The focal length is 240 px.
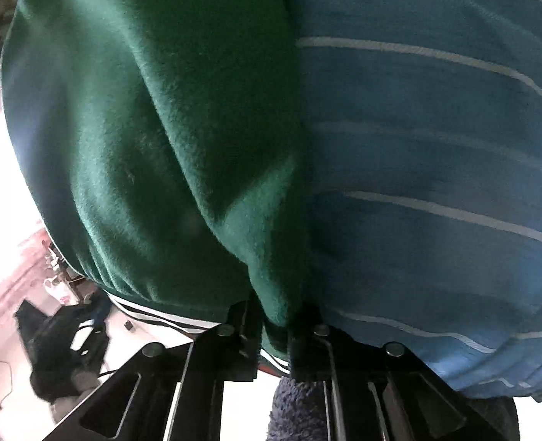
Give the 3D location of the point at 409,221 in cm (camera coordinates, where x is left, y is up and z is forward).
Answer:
(-5.6, 0.0, 8.4)

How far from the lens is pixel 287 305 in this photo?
0.309ft

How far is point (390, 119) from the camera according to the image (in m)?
0.07

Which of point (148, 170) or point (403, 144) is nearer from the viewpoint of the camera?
point (403, 144)

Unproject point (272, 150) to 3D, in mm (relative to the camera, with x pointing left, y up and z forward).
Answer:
(-1, 25, 82)

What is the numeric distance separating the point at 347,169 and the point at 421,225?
0.127ft

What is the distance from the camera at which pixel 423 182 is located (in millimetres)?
74

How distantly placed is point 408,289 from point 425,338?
4.6cm

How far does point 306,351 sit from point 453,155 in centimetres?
8.8

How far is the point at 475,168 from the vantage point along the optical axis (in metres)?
0.06

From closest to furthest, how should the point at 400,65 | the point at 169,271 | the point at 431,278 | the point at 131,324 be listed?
the point at 400,65, the point at 431,278, the point at 169,271, the point at 131,324

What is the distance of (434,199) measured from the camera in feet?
0.25

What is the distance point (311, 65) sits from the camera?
0.07 metres

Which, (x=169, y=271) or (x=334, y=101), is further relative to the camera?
(x=169, y=271)

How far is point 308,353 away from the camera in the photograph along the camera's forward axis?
0.07m

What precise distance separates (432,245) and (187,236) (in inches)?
4.60

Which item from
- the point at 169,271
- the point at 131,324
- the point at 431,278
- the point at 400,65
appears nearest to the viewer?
the point at 400,65

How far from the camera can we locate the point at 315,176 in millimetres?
88

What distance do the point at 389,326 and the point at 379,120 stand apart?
10.7 cm

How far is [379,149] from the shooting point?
7.5 cm

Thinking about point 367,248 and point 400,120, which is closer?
point 400,120

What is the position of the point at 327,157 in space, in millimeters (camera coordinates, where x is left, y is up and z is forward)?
(-21, 23, 83)

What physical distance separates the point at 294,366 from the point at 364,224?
0.198 ft
